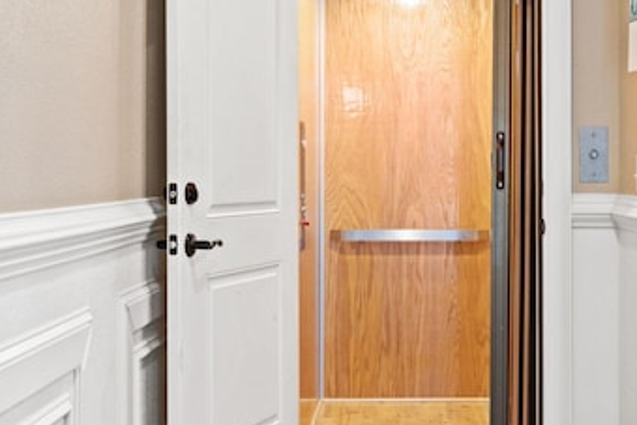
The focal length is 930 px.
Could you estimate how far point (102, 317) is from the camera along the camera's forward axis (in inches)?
88.4

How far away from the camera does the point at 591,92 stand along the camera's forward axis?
3.16 metres

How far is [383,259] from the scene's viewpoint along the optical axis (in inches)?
190

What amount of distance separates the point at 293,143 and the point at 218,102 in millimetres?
471

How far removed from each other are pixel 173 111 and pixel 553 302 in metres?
1.49

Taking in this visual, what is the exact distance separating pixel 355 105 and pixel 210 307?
2.30 metres

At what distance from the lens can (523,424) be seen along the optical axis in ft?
11.0

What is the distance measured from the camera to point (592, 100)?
3.17m

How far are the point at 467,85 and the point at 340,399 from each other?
176 cm

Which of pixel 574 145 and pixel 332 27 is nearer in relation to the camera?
pixel 574 145

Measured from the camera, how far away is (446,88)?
4.74 metres

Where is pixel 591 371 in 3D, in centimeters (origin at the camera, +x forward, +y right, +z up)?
(320, 96, -56)

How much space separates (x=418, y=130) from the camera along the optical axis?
4769 mm

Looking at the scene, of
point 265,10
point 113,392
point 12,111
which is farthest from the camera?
point 265,10

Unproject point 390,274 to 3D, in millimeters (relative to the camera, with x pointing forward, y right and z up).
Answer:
(4823, 378, -322)

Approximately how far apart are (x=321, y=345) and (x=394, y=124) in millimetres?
1209

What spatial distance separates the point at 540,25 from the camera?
3.20 m

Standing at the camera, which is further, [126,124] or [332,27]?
[332,27]

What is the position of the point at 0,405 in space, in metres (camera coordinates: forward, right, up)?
(1.66, -0.54, -0.33)

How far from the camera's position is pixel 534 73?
10.7 ft

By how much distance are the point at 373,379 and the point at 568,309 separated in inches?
72.6

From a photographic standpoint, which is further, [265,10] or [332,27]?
[332,27]

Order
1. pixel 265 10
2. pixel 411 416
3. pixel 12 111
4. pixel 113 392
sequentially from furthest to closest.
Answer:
pixel 411 416 > pixel 265 10 > pixel 113 392 > pixel 12 111
